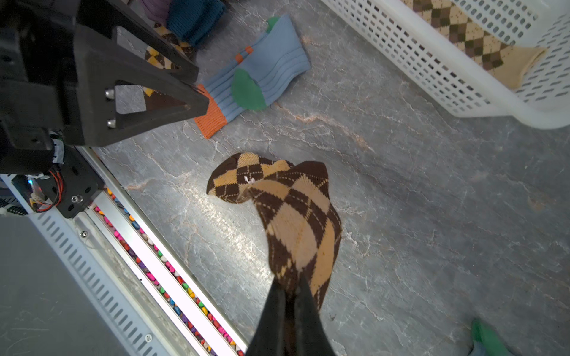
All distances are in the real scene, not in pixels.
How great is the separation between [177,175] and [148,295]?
0.545 feet

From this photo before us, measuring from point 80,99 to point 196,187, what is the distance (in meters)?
0.196

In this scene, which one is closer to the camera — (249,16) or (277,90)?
(277,90)

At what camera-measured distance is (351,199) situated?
278 millimetres

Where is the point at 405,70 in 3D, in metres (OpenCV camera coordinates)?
(0.162, -0.129, 0.271)

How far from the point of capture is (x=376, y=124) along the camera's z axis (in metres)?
0.283

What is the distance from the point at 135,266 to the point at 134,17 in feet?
0.975

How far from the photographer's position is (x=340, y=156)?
0.929ft

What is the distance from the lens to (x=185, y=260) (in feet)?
0.938

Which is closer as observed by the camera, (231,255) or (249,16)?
(231,255)

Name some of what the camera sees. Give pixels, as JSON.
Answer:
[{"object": "dark brown-and-yellow argyle sock", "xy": [296, 215]}]

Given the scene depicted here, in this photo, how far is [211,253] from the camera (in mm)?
284

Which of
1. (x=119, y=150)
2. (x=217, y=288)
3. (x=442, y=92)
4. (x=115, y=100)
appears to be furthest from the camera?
(x=119, y=150)

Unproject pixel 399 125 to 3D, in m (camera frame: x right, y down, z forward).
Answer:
(0.159, -0.062, 0.281)

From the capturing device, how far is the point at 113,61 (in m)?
0.113

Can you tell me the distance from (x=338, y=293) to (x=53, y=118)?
311mm

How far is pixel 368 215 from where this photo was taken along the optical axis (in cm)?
27.5

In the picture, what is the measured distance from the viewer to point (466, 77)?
0.183 m
